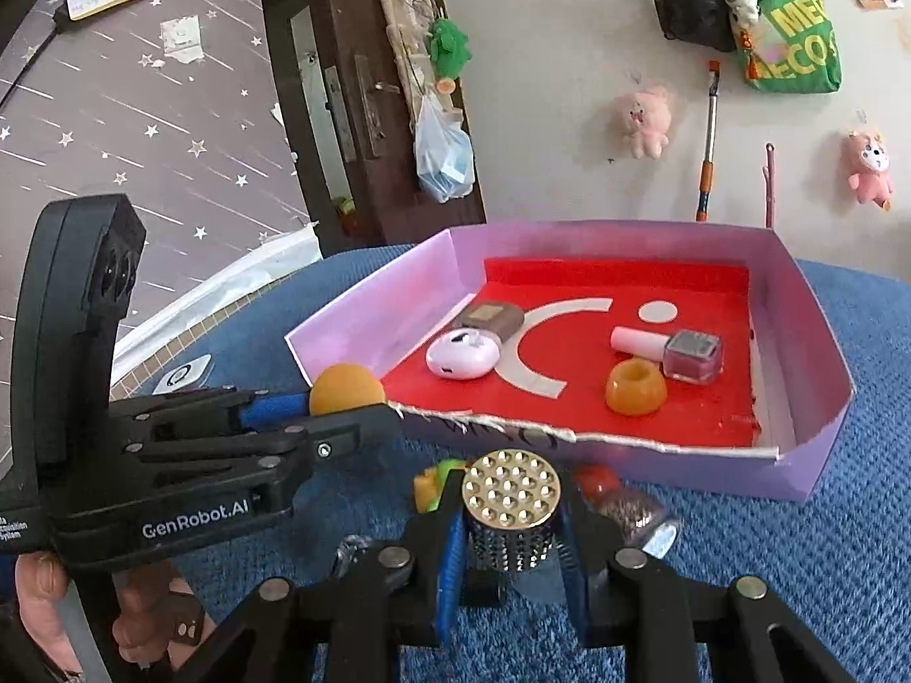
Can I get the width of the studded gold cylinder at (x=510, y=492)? About 2.2 centimeters.
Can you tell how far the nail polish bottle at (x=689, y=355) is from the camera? About 22.8 centimeters.
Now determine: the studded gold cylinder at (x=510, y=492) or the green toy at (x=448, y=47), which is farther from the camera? The green toy.
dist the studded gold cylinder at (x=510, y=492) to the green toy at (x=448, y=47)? About 127.2 centimeters.
